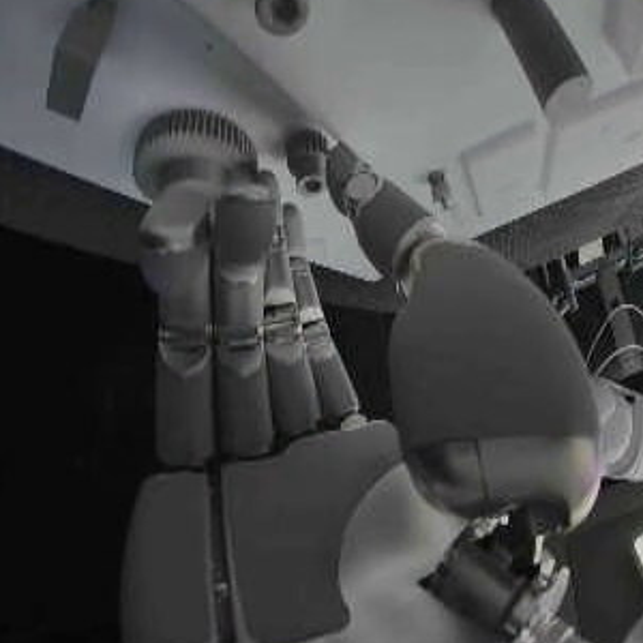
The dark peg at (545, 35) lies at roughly 44 mm from the camera.
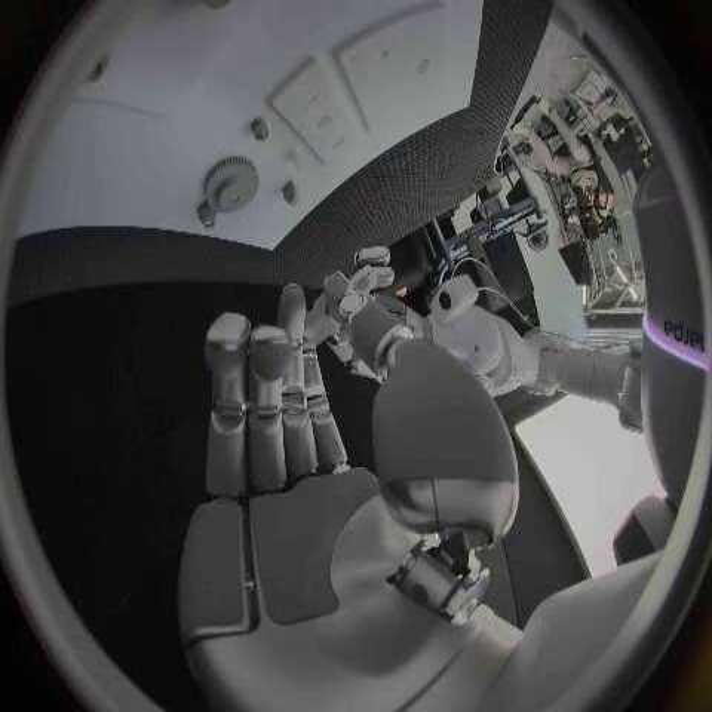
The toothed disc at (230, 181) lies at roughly 158 mm from the camera.
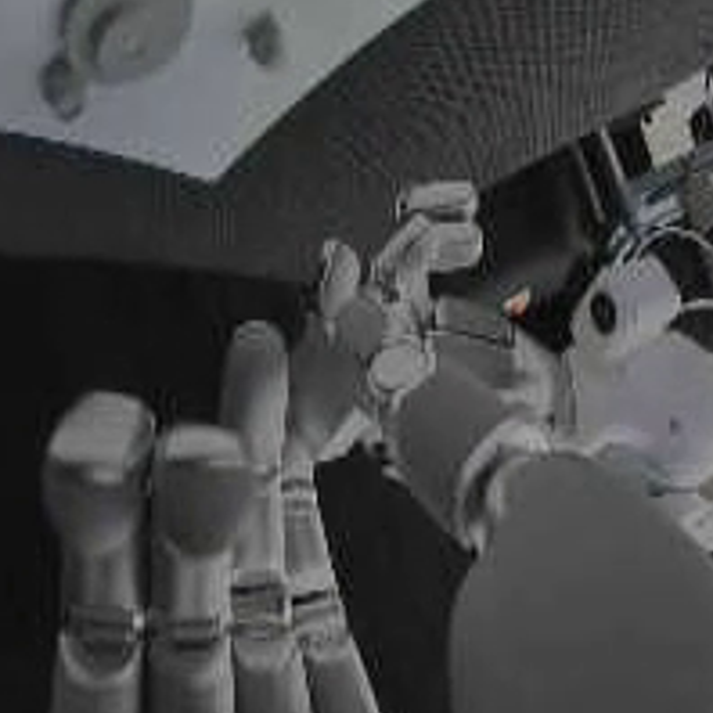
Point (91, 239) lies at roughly 357 mm from the camera.
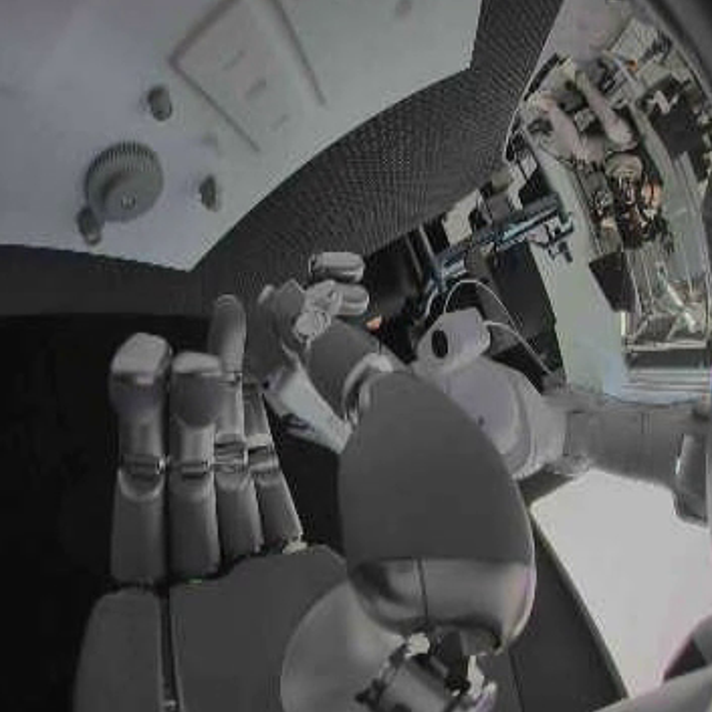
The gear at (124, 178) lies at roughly 134 mm from the camera.
